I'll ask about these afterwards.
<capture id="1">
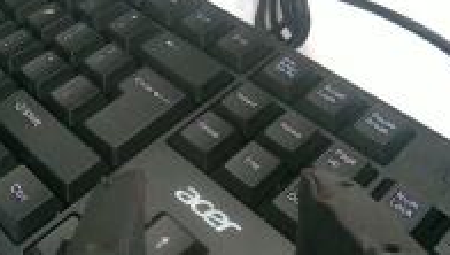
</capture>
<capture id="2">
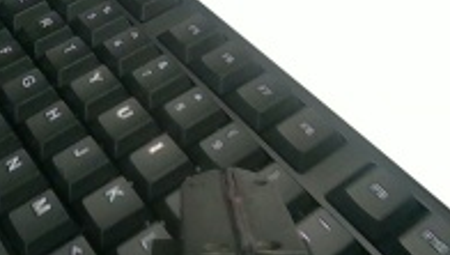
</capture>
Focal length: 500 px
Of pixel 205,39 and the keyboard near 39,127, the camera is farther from pixel 205,39.
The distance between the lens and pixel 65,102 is one hundred sixty-eight millimetres.
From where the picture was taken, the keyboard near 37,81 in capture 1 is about one hundred seventy-five millimetres away.
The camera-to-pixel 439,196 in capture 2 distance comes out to one hundred sixty-six millimetres.
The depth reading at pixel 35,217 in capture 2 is one hundred thirty-four millimetres.
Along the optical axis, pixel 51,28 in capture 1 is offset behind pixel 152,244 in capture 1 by sixty millimetres.
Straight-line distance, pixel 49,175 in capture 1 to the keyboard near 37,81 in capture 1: forty-one millimetres.
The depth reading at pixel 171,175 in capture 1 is one hundred fifty-five millimetres.
